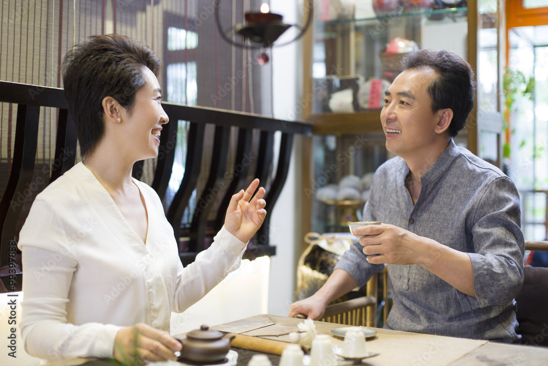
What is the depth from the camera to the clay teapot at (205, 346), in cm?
114.0
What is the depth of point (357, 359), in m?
1.228
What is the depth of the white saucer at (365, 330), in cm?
144.0
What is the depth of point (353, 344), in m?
1.233
